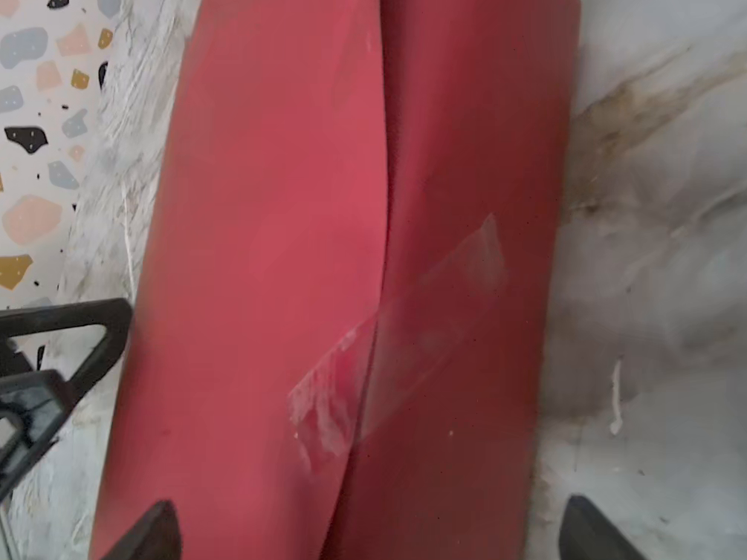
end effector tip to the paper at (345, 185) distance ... 0.06 m
